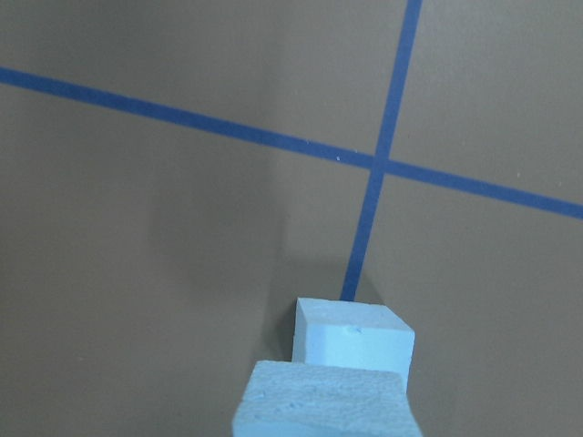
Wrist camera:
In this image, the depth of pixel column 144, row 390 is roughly 28.6 centimeters.
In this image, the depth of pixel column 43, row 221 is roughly 27.4 centimeters.
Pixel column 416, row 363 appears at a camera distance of 30.1 centimeters.
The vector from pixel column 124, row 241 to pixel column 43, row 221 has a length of 5.3 centimeters.
